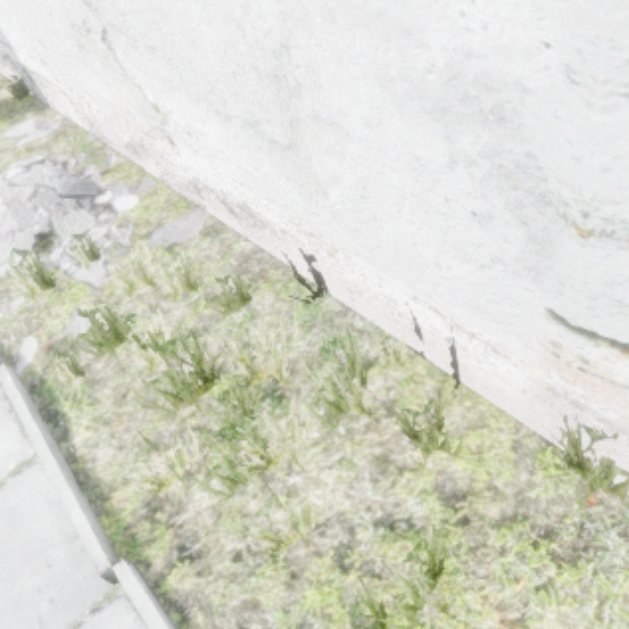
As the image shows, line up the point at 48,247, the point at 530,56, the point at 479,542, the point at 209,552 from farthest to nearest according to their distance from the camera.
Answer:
1. the point at 48,247
2. the point at 209,552
3. the point at 479,542
4. the point at 530,56

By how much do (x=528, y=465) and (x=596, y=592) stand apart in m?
0.54

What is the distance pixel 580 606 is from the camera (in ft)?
8.11

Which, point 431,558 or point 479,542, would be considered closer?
point 431,558

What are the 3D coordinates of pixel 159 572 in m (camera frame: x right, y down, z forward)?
(-0.73, 1.20, 2.90)

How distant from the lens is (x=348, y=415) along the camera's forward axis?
3190mm

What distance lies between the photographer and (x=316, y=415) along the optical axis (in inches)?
118

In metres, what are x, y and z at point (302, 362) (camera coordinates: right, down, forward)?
(-0.07, 0.24, 3.12)

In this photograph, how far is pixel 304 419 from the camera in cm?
323

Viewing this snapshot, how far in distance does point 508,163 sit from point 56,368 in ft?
9.19

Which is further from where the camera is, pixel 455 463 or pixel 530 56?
pixel 455 463

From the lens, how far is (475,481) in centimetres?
285

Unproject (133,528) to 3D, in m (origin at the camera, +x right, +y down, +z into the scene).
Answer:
(-0.90, 1.06, 3.07)

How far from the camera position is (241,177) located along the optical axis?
11.6 ft

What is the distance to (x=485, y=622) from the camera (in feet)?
8.21

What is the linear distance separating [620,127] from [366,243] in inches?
57.5

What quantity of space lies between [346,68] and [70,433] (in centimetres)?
253

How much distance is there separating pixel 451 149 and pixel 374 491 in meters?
1.60

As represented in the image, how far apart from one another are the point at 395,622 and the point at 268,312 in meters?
1.80

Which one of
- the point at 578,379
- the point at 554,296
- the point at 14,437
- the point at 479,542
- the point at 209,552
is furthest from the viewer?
the point at 14,437

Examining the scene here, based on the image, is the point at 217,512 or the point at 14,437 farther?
the point at 14,437

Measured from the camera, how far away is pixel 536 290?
2200 millimetres

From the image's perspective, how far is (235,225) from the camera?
4.18 metres
